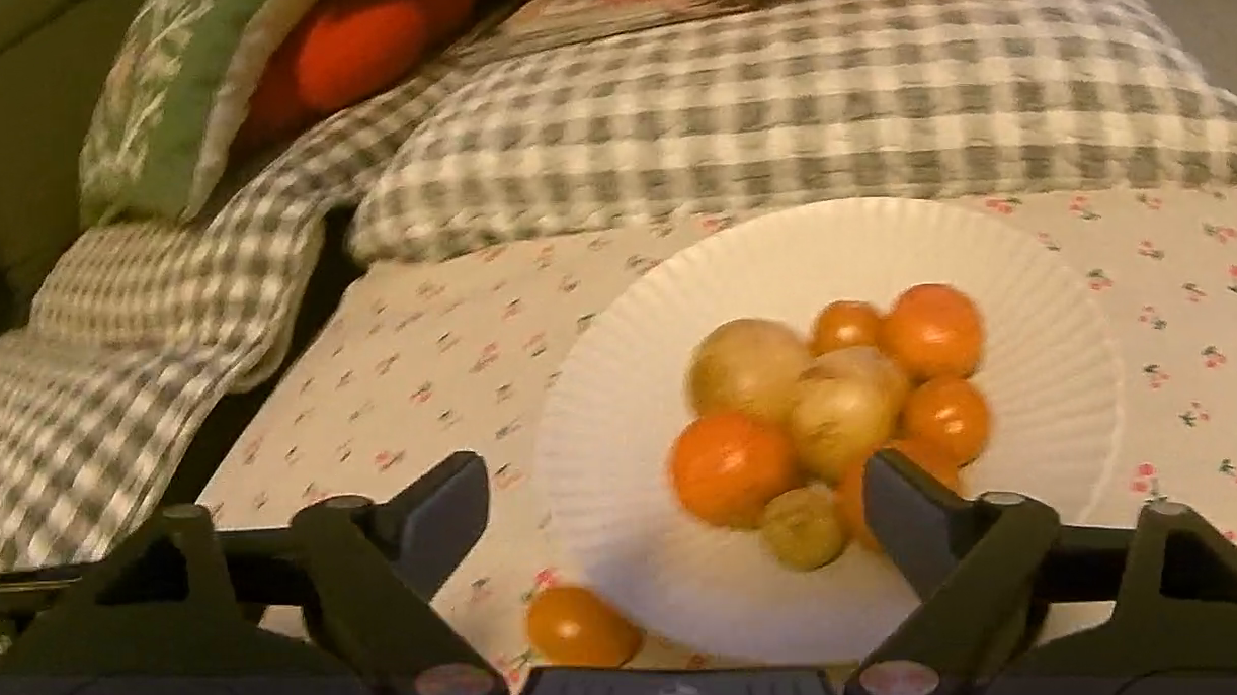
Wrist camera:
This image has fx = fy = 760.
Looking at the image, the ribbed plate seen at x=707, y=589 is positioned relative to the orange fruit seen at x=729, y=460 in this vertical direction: down.
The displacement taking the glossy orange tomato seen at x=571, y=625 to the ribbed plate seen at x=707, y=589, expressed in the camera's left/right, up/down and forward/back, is 44 mm right, 19 mm up and 10 mm back.
